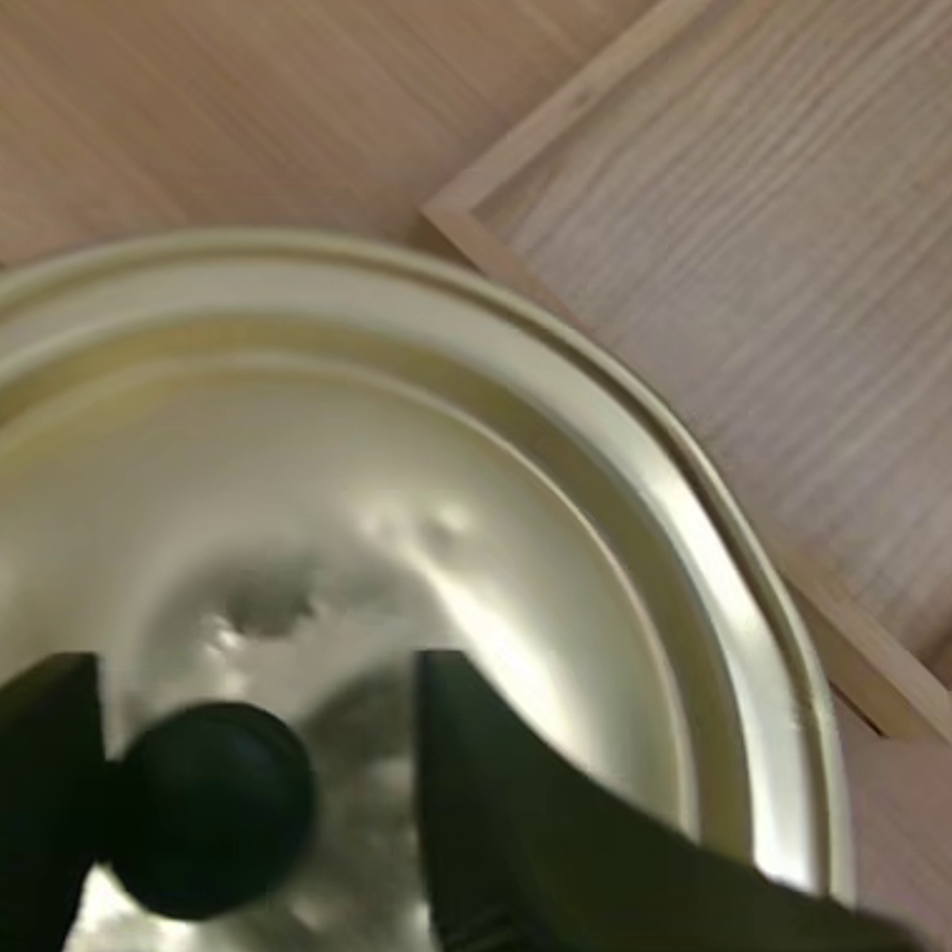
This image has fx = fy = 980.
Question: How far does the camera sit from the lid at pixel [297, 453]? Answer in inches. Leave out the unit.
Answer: 6.2

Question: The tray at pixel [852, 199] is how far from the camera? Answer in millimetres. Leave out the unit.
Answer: 242

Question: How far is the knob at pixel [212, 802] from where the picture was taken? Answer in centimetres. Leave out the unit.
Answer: 11.9

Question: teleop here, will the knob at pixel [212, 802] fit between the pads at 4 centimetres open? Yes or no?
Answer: Yes

